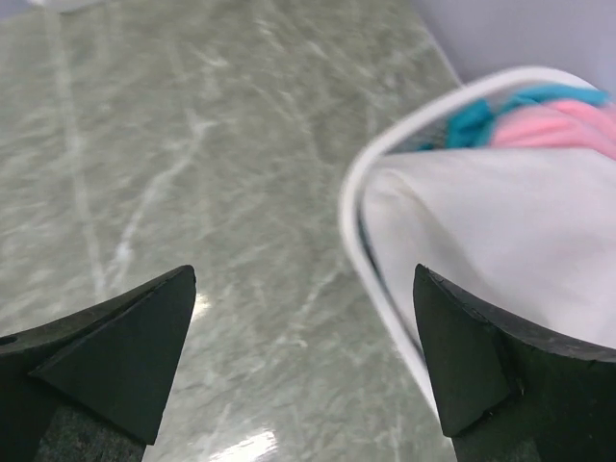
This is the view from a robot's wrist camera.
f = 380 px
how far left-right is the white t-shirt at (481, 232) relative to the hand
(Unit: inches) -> 4.2 inches to the right.
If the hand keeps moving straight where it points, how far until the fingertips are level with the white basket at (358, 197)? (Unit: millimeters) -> Approx. 115 millimeters.
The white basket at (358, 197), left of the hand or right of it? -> Right.
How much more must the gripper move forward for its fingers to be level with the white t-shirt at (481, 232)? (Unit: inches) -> Approx. 2.7 inches.
